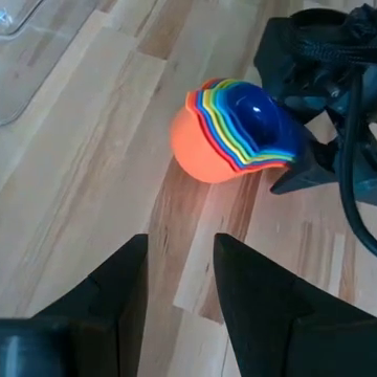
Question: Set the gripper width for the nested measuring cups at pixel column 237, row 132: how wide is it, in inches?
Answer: 3.9 in

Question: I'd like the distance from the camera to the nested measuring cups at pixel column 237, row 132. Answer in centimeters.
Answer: 25.3 cm

